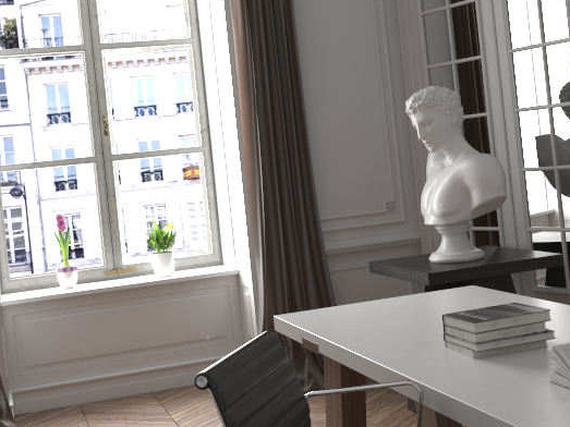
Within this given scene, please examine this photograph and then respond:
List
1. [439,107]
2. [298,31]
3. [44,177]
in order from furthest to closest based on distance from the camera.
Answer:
[44,177], [298,31], [439,107]

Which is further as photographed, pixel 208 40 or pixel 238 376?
pixel 208 40

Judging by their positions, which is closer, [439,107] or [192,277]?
[439,107]

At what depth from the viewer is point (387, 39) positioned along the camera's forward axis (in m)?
6.14

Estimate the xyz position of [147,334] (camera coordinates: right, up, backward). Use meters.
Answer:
(-0.86, -0.76, -6.08)

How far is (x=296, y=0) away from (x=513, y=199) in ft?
5.96

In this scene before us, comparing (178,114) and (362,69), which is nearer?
(362,69)

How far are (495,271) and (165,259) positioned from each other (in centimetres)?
227

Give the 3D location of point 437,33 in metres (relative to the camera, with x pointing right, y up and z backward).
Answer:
(0.93, 1.10, -5.81)

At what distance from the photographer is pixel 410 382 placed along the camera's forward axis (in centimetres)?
255

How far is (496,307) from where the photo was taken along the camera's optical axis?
299cm

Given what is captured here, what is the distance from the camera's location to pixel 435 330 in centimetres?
327

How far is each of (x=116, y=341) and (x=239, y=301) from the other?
818 millimetres

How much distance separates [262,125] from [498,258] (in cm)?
166

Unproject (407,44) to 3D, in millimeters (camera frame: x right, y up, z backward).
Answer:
(769, 1068, -6018)

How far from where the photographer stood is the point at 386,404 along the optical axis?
5249 mm

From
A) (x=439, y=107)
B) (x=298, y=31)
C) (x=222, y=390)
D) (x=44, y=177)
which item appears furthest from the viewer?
(x=44, y=177)

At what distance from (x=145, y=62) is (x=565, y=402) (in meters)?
7.45

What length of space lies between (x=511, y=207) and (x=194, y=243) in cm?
445

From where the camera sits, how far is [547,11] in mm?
5089

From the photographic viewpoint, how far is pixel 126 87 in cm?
916

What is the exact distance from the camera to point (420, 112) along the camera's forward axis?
16.3 feet

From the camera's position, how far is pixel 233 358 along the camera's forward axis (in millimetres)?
2321
